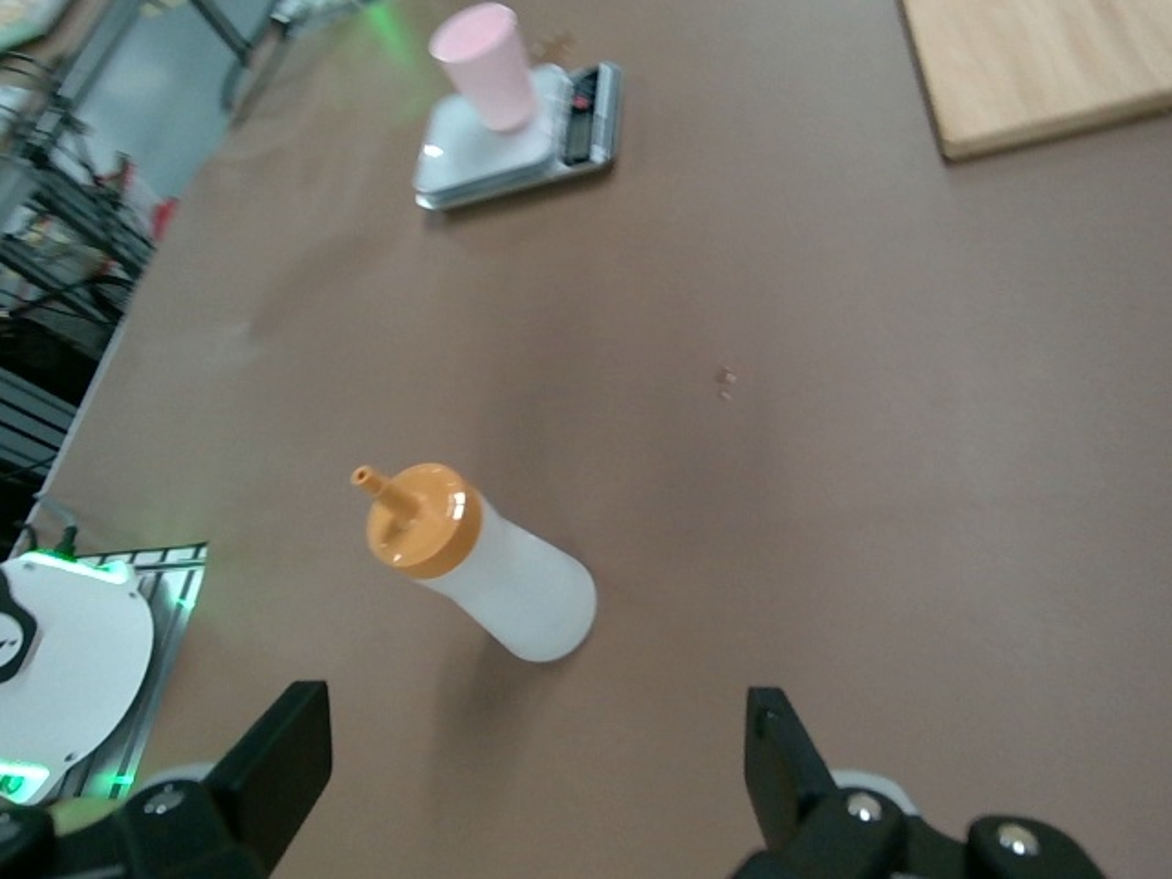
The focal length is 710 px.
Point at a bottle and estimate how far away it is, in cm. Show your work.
Location: (433, 526)
Edge pixels: (442, 594), (497, 514)
Apparent size = sqrt((497 - 442)**2 + (594 - 514)**2) = 97 px
Physical size ~ 4.7 cm
Depth = focal length * physical size / apparent size = 710 * 4.7 / 97 = 34.4 cm
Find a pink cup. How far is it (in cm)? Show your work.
Location: (478, 50)
Edge pixels: (460, 90), (522, 44)
Apparent size = sqrt((522 - 460)**2 + (90 - 44)**2) = 77 px
Physical size ~ 6.7 cm
Depth = focal length * physical size / apparent size = 710 * 6.7 / 77 = 61.8 cm
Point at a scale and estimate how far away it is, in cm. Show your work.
Location: (469, 163)
Edge pixels: (420, 156), (619, 106)
Apparent size = sqrt((619 - 420)**2 + (156 - 106)**2) = 205 px
Physical size ~ 20.2 cm
Depth = focal length * physical size / apparent size = 710 * 20.2 / 205 = 70.0 cm
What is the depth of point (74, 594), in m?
0.540
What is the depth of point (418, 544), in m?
0.319
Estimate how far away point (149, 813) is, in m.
0.101
